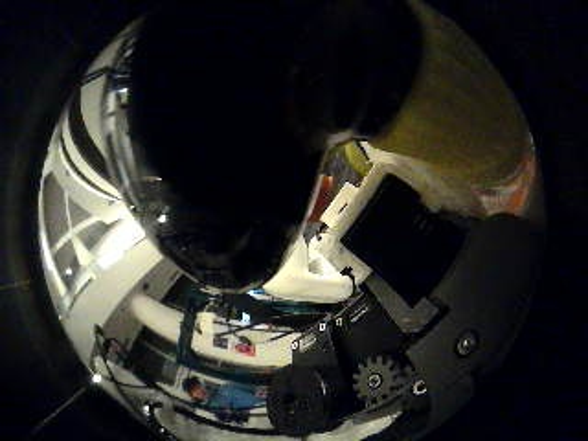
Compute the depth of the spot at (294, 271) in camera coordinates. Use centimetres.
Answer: That's 24.7 cm.
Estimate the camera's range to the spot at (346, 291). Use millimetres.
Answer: Somewhere near 265 mm.
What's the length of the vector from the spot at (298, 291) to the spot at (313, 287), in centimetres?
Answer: About 2.9 cm apart.
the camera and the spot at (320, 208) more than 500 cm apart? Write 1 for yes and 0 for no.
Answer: 0
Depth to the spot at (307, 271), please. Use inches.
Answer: I'd estimate 10.4 in.
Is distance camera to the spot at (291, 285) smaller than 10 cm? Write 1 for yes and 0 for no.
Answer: 0
